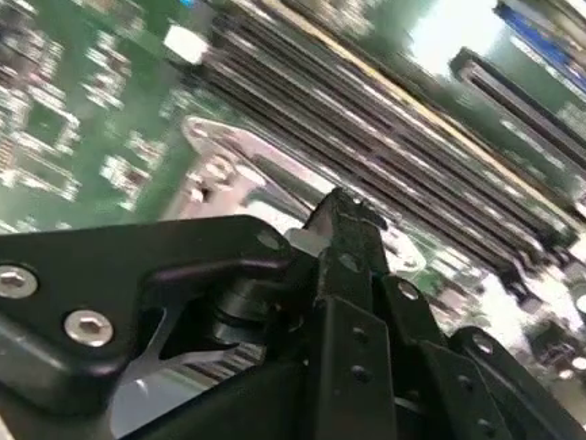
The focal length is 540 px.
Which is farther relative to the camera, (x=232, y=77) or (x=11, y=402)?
(x=232, y=77)

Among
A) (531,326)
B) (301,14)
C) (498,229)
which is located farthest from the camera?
(531,326)

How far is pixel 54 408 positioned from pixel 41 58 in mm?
145

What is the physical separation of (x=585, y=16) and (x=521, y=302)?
0.122m

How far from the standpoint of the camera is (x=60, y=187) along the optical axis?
0.204 metres

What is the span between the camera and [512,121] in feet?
0.565

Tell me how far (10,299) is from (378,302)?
0.074 m

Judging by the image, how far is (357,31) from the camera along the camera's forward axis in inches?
6.56

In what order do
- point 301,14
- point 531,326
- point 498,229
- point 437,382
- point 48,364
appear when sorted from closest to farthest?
point 48,364
point 437,382
point 301,14
point 498,229
point 531,326

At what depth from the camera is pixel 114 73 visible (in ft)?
0.591

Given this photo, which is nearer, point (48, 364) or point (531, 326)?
point (48, 364)

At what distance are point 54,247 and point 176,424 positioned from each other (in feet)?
0.109

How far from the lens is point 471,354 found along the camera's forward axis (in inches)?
4.24

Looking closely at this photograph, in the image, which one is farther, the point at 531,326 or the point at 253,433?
the point at 531,326

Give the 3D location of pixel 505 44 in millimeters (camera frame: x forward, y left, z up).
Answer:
(165, -65, 54)

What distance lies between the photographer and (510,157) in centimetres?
18.3

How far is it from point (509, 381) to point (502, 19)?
0.360 feet

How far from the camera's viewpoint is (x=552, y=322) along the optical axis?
0.218 metres

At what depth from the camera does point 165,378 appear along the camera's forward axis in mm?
247

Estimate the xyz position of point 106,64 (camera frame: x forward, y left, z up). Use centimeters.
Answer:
(17.8, 6.0, 5.0)

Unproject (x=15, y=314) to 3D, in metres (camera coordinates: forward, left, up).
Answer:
(0.067, 0.035, -0.012)

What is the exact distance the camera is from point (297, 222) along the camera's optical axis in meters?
0.196

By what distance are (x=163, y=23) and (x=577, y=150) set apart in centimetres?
13.7
